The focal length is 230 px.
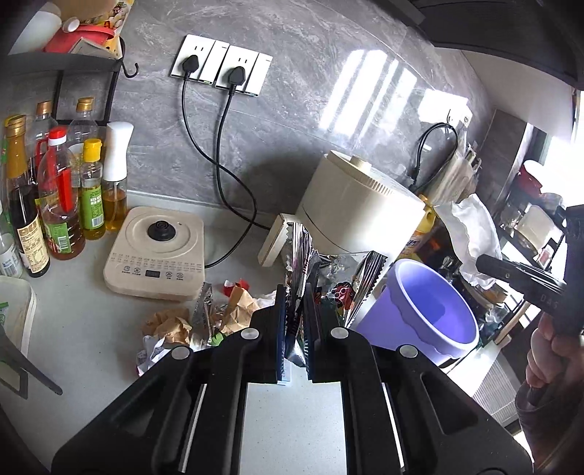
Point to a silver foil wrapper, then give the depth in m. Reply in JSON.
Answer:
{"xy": [329, 270], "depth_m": 0.134}

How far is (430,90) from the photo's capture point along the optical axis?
17.53 inches

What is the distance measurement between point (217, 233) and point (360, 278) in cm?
40.8

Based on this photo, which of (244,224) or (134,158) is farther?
(244,224)

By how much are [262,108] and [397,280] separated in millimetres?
385

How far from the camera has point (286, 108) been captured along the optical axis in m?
0.404

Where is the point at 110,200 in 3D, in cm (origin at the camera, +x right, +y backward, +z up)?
(-34.0, -31.9, 6.4)

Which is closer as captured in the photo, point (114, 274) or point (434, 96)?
point (114, 274)

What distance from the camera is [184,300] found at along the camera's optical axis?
299 mm

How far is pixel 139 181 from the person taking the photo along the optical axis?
15.34 inches

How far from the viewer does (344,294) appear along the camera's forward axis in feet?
0.424

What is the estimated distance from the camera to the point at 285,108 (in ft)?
1.324

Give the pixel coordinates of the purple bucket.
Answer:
(431, 314)

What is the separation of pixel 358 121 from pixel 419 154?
23.8 cm

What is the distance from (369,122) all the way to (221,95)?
341 mm

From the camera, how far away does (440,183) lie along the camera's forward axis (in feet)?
1.935

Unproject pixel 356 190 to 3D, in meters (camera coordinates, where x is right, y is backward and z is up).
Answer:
(0.096, -0.322, 0.065)

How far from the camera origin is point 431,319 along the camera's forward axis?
1.170 feet

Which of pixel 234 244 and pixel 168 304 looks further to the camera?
pixel 234 244
